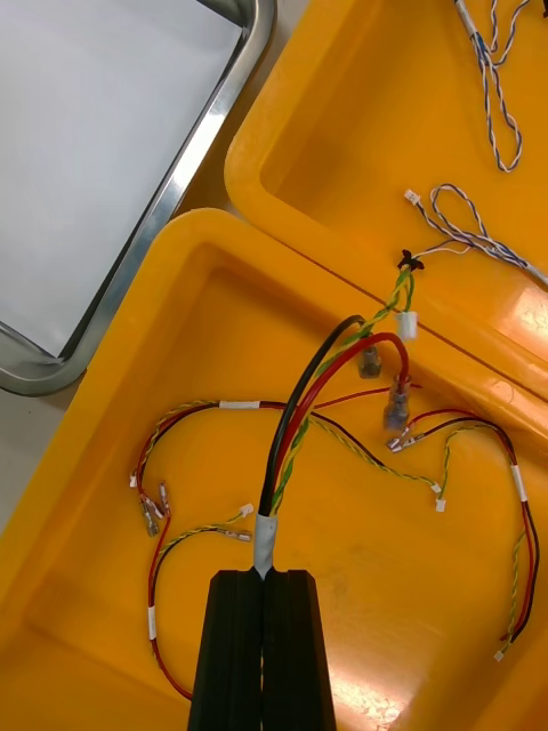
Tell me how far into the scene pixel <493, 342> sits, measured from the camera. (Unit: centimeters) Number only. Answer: 20.4
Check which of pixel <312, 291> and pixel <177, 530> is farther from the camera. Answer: pixel <177, 530>
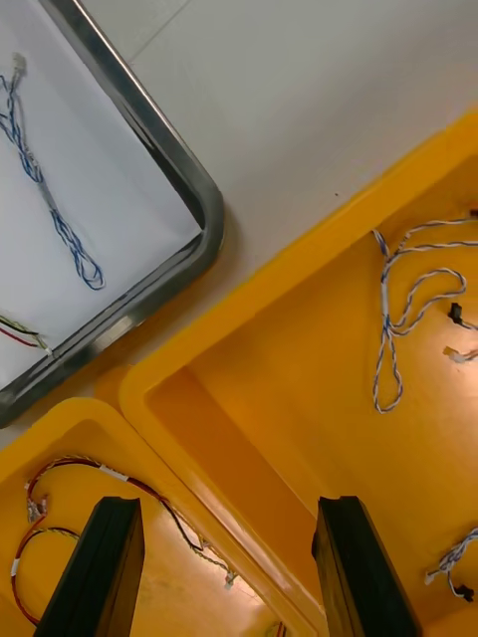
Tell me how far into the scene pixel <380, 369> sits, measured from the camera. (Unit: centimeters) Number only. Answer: 26.3
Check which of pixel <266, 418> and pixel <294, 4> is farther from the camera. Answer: pixel <266, 418>
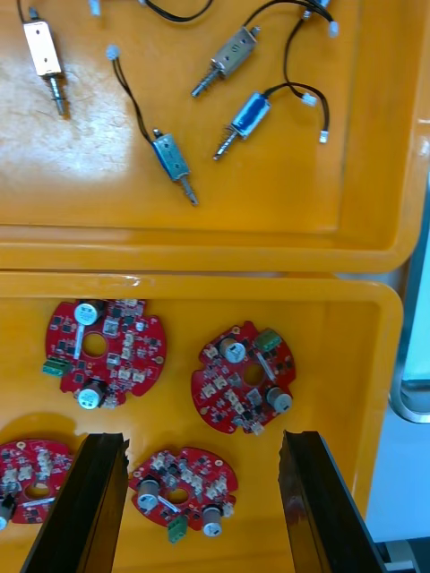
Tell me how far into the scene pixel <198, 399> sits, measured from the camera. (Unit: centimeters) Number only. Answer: 27.7
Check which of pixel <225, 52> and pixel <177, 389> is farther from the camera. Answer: pixel <177, 389>
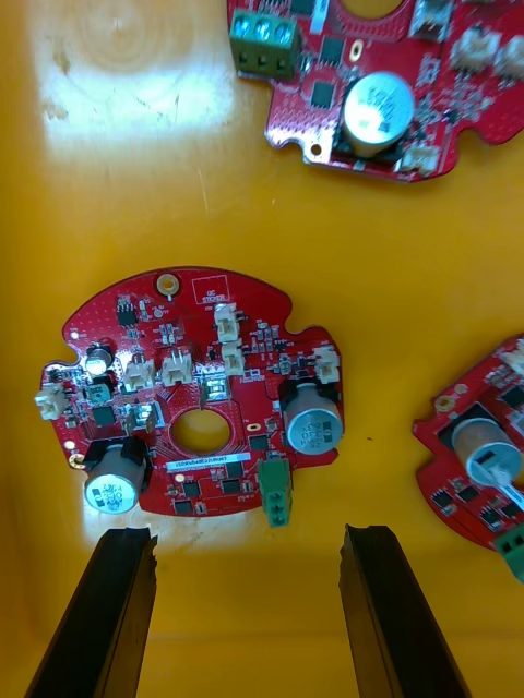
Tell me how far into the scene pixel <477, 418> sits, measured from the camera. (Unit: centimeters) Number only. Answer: 13.6
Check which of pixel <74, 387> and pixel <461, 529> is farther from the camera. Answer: pixel <461, 529>
